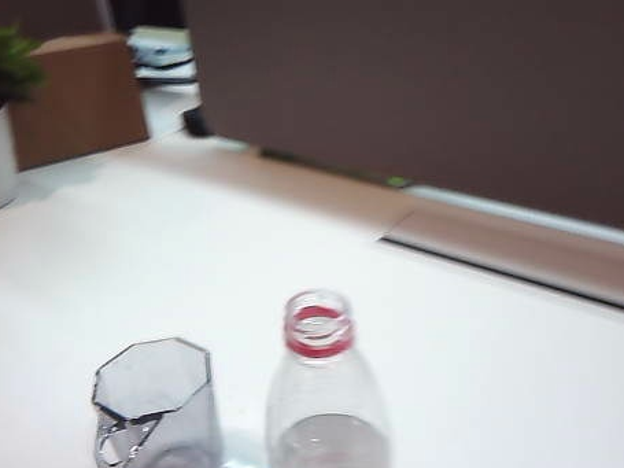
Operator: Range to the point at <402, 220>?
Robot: ~82.0cm.
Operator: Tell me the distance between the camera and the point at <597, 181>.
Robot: ~70.9cm.
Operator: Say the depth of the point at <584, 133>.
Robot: ~68.8cm.
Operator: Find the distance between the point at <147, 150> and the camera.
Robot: ~110.1cm.
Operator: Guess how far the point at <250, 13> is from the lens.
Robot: ~90.6cm.
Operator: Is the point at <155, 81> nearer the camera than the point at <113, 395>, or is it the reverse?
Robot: The point at <113, 395>.
